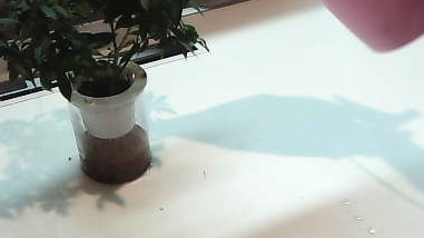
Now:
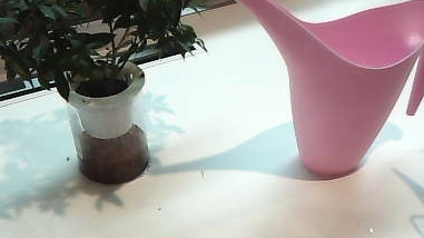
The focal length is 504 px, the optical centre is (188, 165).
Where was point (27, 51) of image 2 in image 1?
[29, 51]
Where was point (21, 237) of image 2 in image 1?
[22, 237]
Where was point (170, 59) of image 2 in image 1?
[172, 59]
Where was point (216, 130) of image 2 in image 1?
[217, 130]
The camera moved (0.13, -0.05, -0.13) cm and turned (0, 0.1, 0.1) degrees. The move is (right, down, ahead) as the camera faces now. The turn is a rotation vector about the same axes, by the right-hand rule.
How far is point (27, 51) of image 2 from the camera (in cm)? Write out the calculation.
Match in image 1: (29, 51)
Lens distortion: small
Without the rotation = (29, 51) rotated by (0, -0.1, -0.1) degrees = (28, 51)
Parallax in x = 28 − 27 = 1 px, too small to triangulate
Depth by eye ≈ 50.4 cm
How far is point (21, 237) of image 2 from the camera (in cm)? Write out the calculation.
Match in image 1: (22, 237)
Lens distortion: small
Without the rotation = (22, 237) rotated by (0, -0.1, -0.1) degrees = (21, 237)
Parallax in x = 21 − 21 = 0 px, too small to triangulate
Depth by eye ≈ 63.0 cm
